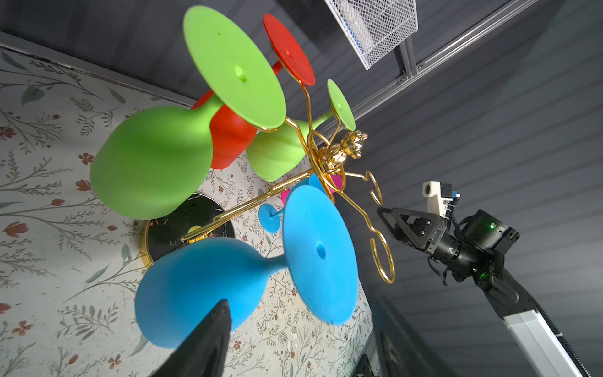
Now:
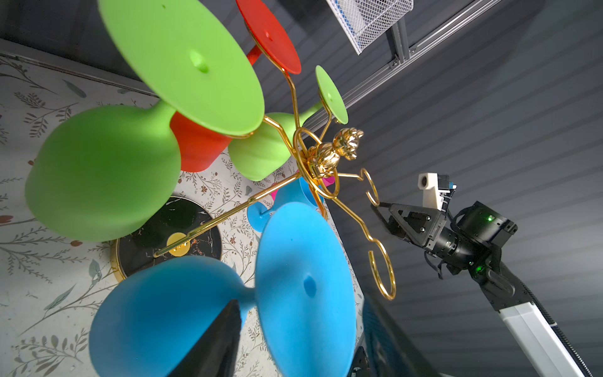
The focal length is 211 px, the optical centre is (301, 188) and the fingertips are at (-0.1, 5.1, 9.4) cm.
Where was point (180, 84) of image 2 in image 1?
[229, 88]
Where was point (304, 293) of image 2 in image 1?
[317, 255]
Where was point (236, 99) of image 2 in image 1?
[265, 101]
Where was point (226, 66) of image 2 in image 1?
[259, 77]
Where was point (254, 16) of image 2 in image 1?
[278, 37]
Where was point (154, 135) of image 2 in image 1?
[197, 130]
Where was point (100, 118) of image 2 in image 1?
[154, 115]
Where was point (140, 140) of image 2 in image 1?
[186, 134]
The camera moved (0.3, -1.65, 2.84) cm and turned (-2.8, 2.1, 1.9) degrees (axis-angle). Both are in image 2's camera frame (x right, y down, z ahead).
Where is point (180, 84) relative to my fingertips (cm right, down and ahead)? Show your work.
In image 1: (229, 88)
Lens distortion: small
Without the rotation = (229, 88) rotated by (2.8, -2.1, -1.9) degrees = (215, 76)
Parallax in x = 215 - 180 = 35 px
Pixels from centre = 215 - 301 = -86 px
Depth = (focal length * move right - pixels from centre * move ahead) / parallax = (211 * 0.3 - (-86) * 2.84) / 35 = (63.3 - (-244.24)) / 35 = 307.54 / 35 = 8.8 cm
Right of the camera ≈ -5.0 cm
Down from the camera ≈ -4.1 cm
Offset = (right, down, depth) - fingertips = (-5.0, -4.1, 8.8) - (-0.1, 5.1, 9.4) = (-4.9, -9.2, -0.6) cm
Would closing now pinch that exact spot? no
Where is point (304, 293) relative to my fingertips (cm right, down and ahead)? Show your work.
In image 1: (317, 255)
Lens distortion: small
Without the rotation = (317, 255) rotated by (2.8, -2.1, -1.9) degrees = (311, 243)
Parallax in y = 243 - 293 = -50 px
Pixels from centre = 243 - 188 = 55 px
Depth = (focal length * move down - pixels from centre * move ahead) / parallax = (211 * (-1.65) - 55 * 2.84) / (-50) = (-348.15 - 156.2) / (-50) = -504.35 / (-50) = 10.1 cm
Right of the camera ≈ 0.1 cm
Down from the camera ≈ 4.7 cm
Offset = (right, down, depth) - fingertips = (0.1, 4.7, 10.1) - (-0.1, 5.1, 9.4) = (0.2, -0.4, 0.7) cm
Would closing now pinch that exact spot? maybe
